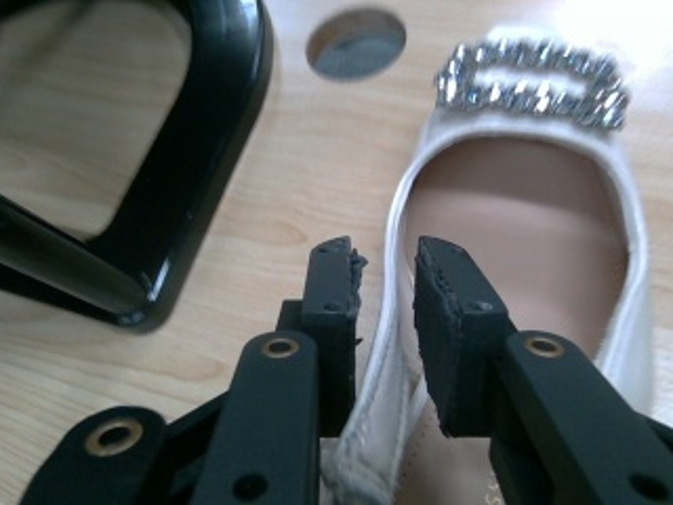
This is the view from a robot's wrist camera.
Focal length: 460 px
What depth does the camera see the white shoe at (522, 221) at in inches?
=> ~6.6in
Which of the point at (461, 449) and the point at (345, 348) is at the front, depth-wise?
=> The point at (345, 348)
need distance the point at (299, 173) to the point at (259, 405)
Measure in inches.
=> ~5.9in
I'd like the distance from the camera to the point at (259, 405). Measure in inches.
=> ~2.3in
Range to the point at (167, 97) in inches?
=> ~9.3in
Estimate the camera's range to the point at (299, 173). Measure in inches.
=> ~7.8in
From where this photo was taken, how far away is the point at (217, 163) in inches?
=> ~7.8in
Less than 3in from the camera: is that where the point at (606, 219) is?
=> No
